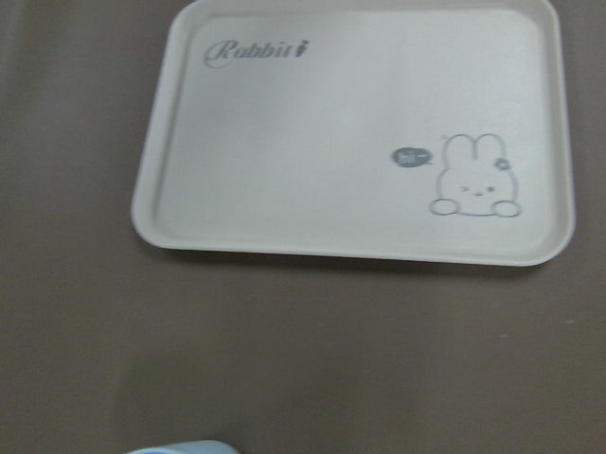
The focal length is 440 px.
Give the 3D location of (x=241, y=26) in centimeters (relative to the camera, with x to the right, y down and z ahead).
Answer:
(-5.2, -16.7, 36.9)

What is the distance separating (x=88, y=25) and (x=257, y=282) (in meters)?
0.28

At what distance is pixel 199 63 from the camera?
0.36m

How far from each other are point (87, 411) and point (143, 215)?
0.14 meters

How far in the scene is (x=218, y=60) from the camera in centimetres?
36.2

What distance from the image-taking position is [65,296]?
0.32 metres

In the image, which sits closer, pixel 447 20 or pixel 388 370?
pixel 388 370

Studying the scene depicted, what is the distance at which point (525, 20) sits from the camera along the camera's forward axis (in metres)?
0.34

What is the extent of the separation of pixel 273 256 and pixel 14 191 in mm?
220

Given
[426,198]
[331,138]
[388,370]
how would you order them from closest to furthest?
1. [388,370]
2. [426,198]
3. [331,138]

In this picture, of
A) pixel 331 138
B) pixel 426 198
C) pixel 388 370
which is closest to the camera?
pixel 388 370

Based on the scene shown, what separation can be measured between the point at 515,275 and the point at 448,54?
17.6cm

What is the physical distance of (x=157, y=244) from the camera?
1.052 ft

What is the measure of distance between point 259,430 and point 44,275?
19.7cm

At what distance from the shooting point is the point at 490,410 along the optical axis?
10.64 inches

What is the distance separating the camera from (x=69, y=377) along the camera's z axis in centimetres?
30.5

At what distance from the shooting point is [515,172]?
30.7 cm

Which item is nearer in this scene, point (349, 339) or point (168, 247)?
point (349, 339)

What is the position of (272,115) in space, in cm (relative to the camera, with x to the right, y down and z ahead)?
(-2.5, -8.6, 34.2)

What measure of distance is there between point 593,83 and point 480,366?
0.732ft

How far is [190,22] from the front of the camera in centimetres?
37.5

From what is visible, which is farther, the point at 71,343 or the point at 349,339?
the point at 71,343

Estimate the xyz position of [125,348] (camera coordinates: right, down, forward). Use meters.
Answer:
(-0.125, 0.086, 0.306)
